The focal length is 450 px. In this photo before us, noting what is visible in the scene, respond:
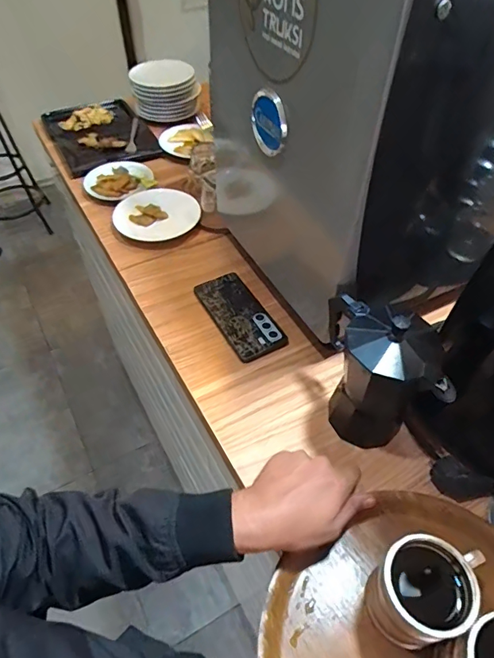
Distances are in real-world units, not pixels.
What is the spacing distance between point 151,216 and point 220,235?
0.132 m

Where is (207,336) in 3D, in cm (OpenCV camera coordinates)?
(-5.8, 1.1, 66.4)

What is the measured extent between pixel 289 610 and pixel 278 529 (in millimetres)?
88

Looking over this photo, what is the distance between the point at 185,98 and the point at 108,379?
1.141 m

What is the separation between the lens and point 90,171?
0.908 metres

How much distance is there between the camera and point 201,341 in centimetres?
65.7

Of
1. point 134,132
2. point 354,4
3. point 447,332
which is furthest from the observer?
point 134,132

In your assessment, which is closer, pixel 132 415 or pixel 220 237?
pixel 220 237

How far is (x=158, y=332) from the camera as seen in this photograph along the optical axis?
669 mm

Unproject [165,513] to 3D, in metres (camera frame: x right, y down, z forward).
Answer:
(-0.074, 0.168, 0.409)

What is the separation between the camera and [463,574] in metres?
0.384

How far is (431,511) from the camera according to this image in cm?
48.7

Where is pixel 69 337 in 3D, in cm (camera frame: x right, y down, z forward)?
(-73.9, 3.5, 187.7)

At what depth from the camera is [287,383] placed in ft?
2.004

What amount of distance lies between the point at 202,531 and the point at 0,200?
8.142ft

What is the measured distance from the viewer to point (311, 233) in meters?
0.753

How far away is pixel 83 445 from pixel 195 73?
138.0 cm

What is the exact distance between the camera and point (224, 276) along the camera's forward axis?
0.732 meters

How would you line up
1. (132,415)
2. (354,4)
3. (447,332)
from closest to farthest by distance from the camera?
(354,4) < (447,332) < (132,415)

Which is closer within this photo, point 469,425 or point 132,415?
point 469,425

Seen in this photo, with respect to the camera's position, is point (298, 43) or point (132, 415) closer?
point (298, 43)

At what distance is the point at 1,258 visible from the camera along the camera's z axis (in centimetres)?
215.9

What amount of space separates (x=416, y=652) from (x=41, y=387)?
1.738m
